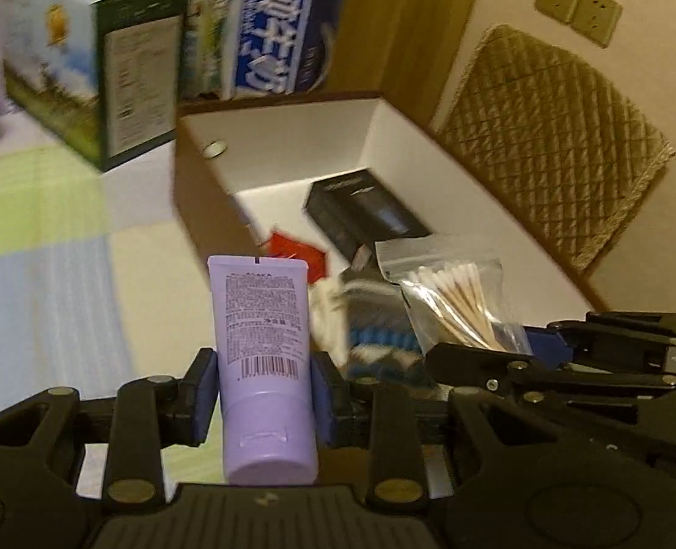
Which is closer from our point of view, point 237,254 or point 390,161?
point 237,254

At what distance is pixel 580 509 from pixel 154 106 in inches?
20.84

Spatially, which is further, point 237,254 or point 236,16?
point 236,16

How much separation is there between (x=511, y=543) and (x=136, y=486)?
0.055 metres

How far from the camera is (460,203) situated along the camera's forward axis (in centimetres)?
44.9

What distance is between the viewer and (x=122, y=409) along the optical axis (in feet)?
0.272

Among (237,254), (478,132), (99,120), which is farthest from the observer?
(478,132)

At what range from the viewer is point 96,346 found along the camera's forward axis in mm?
325

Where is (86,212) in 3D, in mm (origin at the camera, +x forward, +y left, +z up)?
(414, 256, 63)

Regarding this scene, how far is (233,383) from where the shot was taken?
0.460 feet

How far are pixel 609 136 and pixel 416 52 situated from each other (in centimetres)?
41.7

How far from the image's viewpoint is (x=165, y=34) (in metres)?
0.410

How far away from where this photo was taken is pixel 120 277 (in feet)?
1.235

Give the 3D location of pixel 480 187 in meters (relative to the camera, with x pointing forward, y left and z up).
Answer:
(0.423, -0.140, 0.081)

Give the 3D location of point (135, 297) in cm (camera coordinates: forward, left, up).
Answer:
(36.7, 17.4, -2.1)

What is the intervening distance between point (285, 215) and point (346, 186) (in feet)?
0.237

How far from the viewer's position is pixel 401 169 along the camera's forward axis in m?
0.509

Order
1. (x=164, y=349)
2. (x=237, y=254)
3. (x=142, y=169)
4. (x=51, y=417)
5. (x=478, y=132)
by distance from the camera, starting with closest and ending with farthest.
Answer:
(x=51, y=417) < (x=237, y=254) < (x=164, y=349) < (x=142, y=169) < (x=478, y=132)

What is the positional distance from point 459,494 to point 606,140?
0.760 m

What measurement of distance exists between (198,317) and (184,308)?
0.051 ft

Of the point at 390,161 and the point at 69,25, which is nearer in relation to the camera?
the point at 69,25

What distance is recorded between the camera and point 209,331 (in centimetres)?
36.8

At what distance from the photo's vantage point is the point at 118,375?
1.039ft
